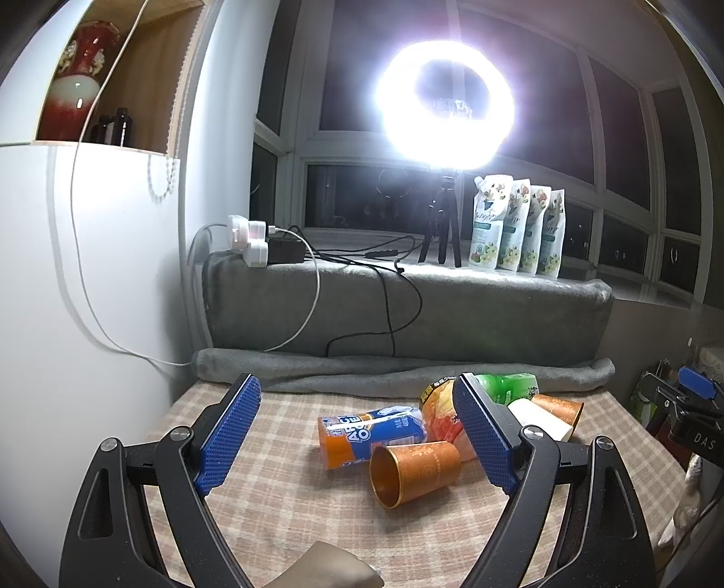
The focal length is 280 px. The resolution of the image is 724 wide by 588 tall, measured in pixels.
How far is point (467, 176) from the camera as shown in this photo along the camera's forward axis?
1.044 metres

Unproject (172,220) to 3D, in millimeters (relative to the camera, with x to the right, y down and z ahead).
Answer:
(-320, -140, 392)

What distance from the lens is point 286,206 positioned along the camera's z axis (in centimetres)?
108.3

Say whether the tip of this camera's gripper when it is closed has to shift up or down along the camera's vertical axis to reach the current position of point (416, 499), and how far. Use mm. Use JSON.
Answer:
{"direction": "down", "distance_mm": 182}

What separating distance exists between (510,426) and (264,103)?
1197mm

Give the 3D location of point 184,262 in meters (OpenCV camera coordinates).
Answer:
(-0.316, -0.072, 0.439)

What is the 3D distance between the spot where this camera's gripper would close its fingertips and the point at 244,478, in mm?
241

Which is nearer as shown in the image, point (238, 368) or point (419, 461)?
point (419, 461)

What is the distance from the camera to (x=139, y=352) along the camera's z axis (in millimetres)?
328

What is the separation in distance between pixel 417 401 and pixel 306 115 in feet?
3.747

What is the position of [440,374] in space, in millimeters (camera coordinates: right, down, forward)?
(133, 118, 421)

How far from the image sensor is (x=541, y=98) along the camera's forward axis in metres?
0.899

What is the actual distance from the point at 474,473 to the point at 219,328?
0.465 metres

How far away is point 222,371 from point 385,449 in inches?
11.65

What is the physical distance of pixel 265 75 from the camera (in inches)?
32.21

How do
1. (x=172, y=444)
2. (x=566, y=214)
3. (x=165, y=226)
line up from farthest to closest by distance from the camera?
(x=566, y=214)
(x=165, y=226)
(x=172, y=444)

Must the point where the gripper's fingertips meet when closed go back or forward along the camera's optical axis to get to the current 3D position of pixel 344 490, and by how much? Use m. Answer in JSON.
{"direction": "forward", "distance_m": 0.124}

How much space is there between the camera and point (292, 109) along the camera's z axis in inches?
37.41

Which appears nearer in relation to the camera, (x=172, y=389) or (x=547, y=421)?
(x=547, y=421)

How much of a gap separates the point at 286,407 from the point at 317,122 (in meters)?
1.093

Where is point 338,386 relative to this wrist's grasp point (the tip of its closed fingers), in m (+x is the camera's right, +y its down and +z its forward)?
(-0.028, 0.101, 0.295)

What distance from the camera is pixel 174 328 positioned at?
0.426 m

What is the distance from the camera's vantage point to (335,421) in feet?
0.946

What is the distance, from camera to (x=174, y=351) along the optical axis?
16.81 inches

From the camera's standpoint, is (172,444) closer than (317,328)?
Yes

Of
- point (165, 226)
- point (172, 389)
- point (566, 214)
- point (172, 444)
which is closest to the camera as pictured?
point (172, 444)

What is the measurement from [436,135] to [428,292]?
11.75 inches
